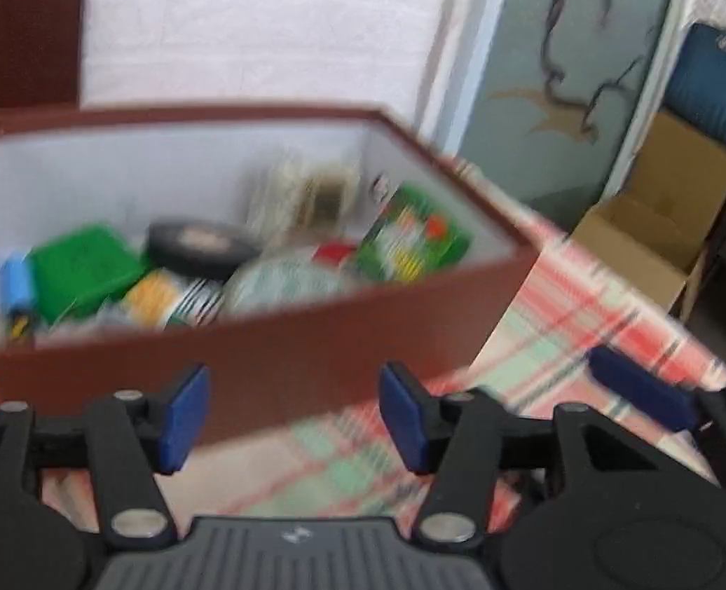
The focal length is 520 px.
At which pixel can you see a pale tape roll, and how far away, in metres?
(284,273), 0.307 metres

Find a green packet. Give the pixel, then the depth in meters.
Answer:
[411,237], 0.339 meters

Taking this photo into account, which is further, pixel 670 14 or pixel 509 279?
pixel 670 14

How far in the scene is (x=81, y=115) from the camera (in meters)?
0.264

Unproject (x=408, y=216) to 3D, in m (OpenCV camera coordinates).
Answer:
(0.031, -0.052, 0.344)

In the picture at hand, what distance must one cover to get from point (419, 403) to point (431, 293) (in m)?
0.137

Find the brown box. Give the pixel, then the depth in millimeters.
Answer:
[237,357], 200 millimeters

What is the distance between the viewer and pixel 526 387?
34.6cm

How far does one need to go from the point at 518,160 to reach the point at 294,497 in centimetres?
88.7

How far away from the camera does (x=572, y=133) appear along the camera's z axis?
107.5 cm

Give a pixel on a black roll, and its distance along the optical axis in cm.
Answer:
[200, 243], 31.7 cm

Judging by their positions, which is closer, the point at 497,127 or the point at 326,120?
the point at 326,120

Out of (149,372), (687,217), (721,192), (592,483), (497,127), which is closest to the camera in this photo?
(592,483)

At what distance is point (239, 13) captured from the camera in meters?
0.462

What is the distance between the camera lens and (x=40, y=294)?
0.879ft

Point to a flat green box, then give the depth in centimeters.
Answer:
(83, 264), 28.6 centimeters

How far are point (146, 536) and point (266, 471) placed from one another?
20.0 cm

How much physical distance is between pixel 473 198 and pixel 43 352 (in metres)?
0.263

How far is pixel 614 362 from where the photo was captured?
198 millimetres

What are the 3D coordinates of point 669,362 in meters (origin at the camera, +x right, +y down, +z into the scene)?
(0.269, 0.063, 0.397)

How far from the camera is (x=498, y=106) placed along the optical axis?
2.685ft

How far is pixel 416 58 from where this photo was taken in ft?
2.178
